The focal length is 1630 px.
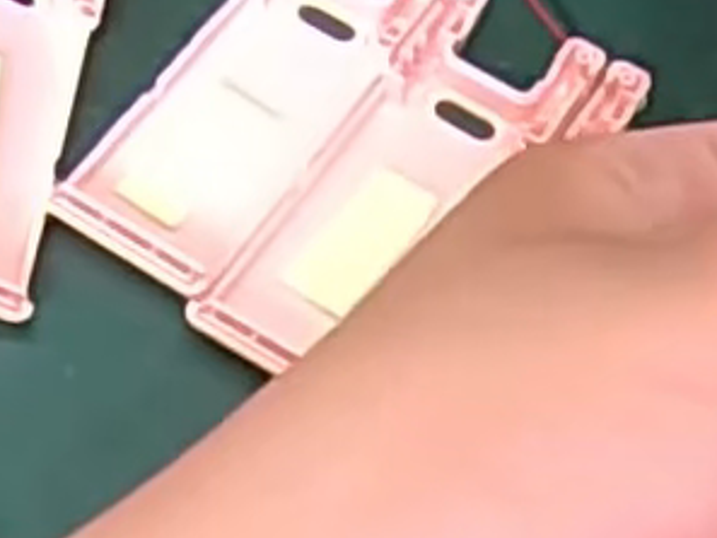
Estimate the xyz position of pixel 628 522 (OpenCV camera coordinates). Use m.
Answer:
(0.028, 0.026, 0.168)

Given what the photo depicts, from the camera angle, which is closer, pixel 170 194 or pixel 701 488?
pixel 701 488

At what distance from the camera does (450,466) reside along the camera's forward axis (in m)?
0.17

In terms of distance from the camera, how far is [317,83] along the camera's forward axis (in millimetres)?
352

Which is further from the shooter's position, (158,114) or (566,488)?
(158,114)

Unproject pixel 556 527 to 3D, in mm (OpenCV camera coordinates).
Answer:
(20, 27, 168)

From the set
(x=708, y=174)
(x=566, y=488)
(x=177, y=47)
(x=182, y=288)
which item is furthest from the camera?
(x=177, y=47)

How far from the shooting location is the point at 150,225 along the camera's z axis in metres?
0.33

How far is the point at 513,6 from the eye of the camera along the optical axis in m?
0.37

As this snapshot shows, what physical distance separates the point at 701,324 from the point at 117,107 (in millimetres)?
194

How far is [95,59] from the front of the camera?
0.34 m

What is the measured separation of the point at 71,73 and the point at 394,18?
0.07 m

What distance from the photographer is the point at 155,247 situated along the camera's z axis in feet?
1.05

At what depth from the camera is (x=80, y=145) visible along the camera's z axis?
33.5 centimetres

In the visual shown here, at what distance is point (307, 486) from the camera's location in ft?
0.58

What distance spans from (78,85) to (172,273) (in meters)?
0.05

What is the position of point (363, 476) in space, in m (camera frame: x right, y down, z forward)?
(0.001, 0.022, 0.173)

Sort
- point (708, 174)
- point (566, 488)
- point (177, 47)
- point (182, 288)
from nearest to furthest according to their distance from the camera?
1. point (566, 488)
2. point (708, 174)
3. point (182, 288)
4. point (177, 47)

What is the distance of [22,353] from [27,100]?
0.06 meters

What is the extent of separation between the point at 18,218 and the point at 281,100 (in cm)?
6.4

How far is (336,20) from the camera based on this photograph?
36.1 centimetres

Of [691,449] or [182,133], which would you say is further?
[182,133]

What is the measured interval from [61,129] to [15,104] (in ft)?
0.03
